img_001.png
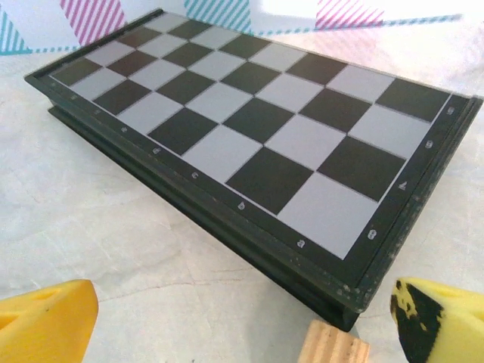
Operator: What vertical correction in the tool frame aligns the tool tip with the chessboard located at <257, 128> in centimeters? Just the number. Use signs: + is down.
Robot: -1.3
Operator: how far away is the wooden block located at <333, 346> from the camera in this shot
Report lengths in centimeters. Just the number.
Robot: 14.5
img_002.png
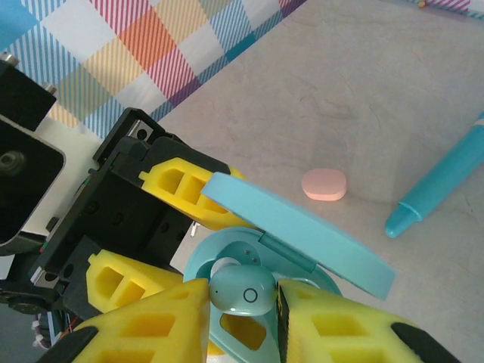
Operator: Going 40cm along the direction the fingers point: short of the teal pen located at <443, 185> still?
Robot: No
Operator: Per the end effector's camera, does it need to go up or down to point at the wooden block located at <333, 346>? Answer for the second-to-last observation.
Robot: down
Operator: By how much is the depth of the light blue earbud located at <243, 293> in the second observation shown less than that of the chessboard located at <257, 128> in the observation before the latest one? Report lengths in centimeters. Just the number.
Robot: 12.6
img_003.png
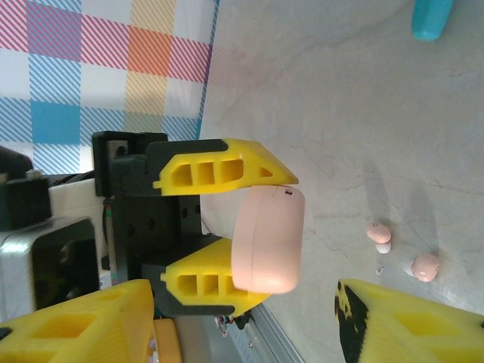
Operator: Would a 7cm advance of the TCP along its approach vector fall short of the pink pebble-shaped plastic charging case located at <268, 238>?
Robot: No
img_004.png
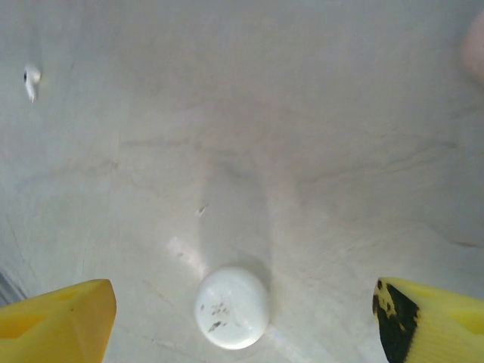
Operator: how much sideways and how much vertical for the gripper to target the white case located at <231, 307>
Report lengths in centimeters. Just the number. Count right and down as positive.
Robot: -0.6, +7.3
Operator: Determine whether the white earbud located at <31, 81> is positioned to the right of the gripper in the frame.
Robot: No
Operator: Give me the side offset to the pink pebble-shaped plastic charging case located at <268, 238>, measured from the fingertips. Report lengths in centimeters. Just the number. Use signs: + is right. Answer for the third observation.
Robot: +1.1
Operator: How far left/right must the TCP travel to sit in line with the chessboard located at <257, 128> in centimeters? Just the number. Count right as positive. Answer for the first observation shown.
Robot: +1.1
